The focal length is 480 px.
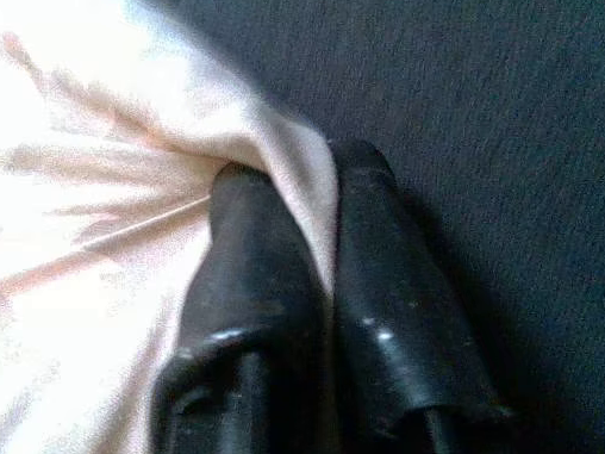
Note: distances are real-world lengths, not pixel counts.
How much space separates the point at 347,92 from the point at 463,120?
3.2 cm

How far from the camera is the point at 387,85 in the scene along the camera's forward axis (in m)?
0.122

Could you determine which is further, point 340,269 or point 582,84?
point 582,84

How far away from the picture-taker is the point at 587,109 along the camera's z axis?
3.97 inches

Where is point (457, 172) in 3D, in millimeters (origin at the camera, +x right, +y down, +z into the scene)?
(35, -12, 109)

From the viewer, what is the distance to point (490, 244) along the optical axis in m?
0.104

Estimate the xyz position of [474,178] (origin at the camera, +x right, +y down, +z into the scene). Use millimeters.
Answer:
(39, -11, 108)

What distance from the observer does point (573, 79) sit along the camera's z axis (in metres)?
0.103

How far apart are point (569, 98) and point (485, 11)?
0.099 feet

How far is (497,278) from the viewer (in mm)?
103

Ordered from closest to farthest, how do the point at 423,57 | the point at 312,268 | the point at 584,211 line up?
the point at 312,268 < the point at 584,211 < the point at 423,57

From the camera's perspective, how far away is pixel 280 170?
0.068 meters

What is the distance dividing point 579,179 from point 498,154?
0.055 ft

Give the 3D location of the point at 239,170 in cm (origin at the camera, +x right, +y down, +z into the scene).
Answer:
(-1.0, -0.9, 7.2)

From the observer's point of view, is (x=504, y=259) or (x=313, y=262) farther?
(x=504, y=259)

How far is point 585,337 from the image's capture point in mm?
96

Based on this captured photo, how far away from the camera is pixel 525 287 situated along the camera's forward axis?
0.330 ft

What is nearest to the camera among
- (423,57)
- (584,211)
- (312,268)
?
(312,268)

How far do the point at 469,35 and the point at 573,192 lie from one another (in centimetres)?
4.5

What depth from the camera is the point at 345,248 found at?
0.060 metres

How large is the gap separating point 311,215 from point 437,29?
0.261ft

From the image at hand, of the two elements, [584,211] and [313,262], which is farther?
[584,211]

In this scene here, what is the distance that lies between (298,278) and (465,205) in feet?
0.210
